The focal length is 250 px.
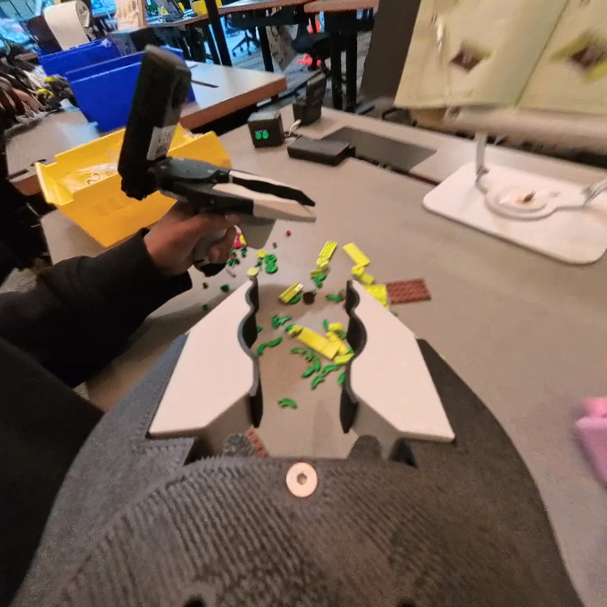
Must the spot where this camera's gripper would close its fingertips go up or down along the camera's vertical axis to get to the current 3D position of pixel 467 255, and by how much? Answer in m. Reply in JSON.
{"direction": "up", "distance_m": 0.049}

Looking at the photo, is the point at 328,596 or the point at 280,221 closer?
the point at 328,596

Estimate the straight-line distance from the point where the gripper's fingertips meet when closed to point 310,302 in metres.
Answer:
0.174

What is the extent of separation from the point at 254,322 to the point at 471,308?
0.916 feet

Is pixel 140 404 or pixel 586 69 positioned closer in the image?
pixel 140 404

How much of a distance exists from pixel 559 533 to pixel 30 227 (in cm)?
124.2

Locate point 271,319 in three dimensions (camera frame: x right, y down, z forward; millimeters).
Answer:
(-40, 20, 320)

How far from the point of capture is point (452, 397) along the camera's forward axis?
70 millimetres

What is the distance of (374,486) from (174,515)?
3.7 centimetres

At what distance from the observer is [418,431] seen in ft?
0.204

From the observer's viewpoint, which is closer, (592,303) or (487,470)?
(487,470)

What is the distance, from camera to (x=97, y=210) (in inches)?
16.33

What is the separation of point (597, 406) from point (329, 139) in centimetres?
64.0

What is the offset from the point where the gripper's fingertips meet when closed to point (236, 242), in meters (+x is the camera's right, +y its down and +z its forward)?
(-0.108, -0.084, 0.259)

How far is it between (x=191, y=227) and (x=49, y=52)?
2.729 meters

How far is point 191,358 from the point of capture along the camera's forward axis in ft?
0.269

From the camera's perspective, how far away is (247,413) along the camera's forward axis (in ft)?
0.232

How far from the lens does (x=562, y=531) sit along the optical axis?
0.579 feet

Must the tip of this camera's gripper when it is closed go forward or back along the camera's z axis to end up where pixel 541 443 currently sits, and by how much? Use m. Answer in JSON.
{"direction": "forward", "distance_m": 0.055}

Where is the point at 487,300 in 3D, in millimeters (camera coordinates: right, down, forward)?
(211, -3, 293)

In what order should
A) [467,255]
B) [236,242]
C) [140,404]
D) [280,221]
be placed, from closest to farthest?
[140,404] → [467,255] → [236,242] → [280,221]

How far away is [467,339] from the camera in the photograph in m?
0.269

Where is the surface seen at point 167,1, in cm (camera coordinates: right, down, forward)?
(-163.7, -362.9, 305.6)

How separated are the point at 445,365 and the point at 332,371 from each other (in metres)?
0.197

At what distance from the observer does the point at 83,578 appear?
3.9 centimetres

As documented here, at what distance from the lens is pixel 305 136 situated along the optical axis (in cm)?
58.3

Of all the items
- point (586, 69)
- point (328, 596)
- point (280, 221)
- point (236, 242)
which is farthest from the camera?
point (280, 221)
